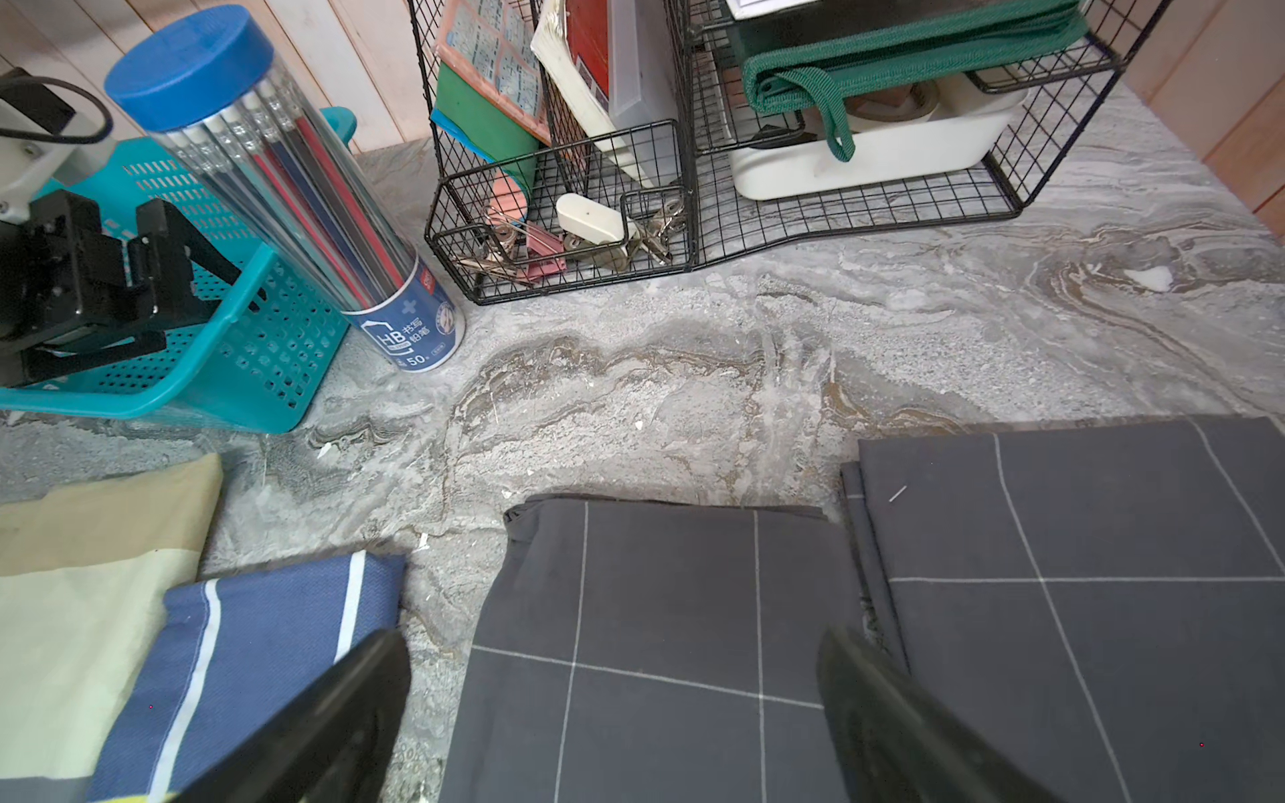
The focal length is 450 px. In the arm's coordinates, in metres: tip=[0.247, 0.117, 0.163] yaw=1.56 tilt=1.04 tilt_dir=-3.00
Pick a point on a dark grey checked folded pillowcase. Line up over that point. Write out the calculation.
Dark grey checked folded pillowcase: pixel (661, 625)
Spot straight below the gripper: (697, 679)
Error right in the image ≈ -0.016 m
Error up in the image ≈ 0.022 m
Image right, in the arm's axes = (cos(yaw), sin(yaw)) = (cos(1.56), sin(1.56)) = (0.011, 1.000)
Image up, in the arm's axes = (-sin(yaw), cos(yaw)) = (-1.000, 0.011)
Move = error right × image right + error up × image up = -0.016 × (0.011, 1.000) + 0.022 × (-1.000, 0.011) = (-0.022, -0.016) m
Target = tip + move = (0.247, 0.117) + (-0.022, -0.016) = (0.225, 0.101) m
Distance to move = √((-0.022)² + (-0.016)²) = 0.027 m
Already lined up (within 0.02 m)? 0.027 ≥ 0.02, so no
